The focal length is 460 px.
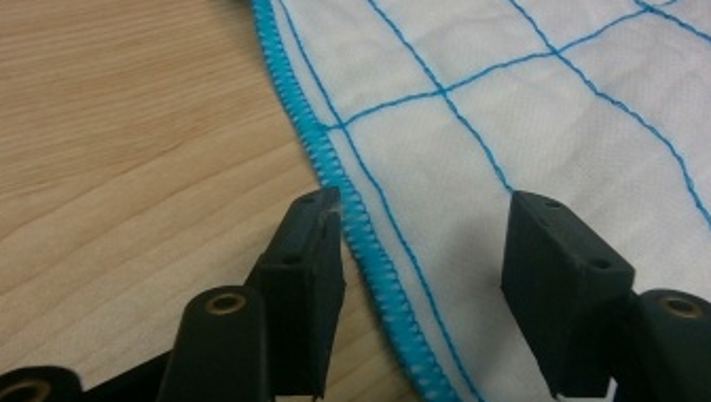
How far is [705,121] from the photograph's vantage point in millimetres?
136

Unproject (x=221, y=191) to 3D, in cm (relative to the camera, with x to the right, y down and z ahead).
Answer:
(-3.4, -0.2, 12.1)

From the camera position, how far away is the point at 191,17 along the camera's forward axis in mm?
156

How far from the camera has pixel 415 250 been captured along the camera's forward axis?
113 millimetres

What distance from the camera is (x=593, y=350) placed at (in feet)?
0.23

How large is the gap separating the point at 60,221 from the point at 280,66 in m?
0.07

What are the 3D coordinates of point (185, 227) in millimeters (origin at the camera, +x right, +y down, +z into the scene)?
(-41, 7, 115)

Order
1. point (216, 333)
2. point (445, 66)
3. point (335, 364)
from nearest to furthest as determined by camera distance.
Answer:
1. point (216, 333)
2. point (335, 364)
3. point (445, 66)

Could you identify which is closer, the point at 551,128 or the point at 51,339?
the point at 51,339

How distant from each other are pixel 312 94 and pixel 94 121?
61 mm

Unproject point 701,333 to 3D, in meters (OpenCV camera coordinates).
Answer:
(0.046, 0.018, 0.057)

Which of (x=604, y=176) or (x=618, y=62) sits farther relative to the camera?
(x=618, y=62)

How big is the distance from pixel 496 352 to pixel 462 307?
1.2 centimetres

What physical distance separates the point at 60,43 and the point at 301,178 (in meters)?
0.09

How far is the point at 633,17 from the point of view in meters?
0.16

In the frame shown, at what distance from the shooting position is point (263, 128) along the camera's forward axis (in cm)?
13.2

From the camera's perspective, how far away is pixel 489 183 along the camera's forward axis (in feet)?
0.41

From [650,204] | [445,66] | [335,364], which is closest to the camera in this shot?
[335,364]

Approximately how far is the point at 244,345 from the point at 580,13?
0.17 m

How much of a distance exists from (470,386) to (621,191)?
0.07 metres

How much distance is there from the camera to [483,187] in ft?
0.40

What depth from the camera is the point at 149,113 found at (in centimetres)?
13.4

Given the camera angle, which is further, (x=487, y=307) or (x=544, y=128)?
(x=544, y=128)
